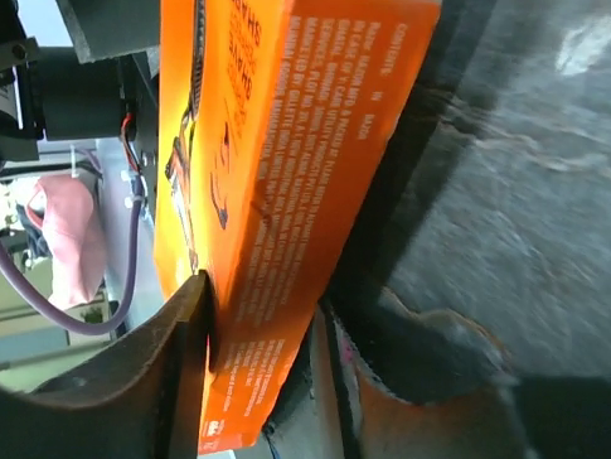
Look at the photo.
which of the spot at pixel <154, 328> and the spot at pixel <335, 9> does the camera see from farther away The farther one is the spot at pixel <154, 328>.
For this image, determine the depth of the spot at pixel <405, 69>. I need it in centimetres. I'd estimate 8 cm.
How far does the camera sit from the spot at pixel <18, 73>, in centimetres? The camera is 29 cm from the spot at pixel <18, 73>.
From the camera, how far is the spot at pixel <450, 135>, in centimetres? Close to 9 cm.
What's the depth of the spot at pixel <452, 218> in this frame, in centimetres? 10 cm from the camera.
Can you measure the spot at pixel <450, 135> to the spot at pixel <18, 73>, in centimetres? Estimated: 29 cm.
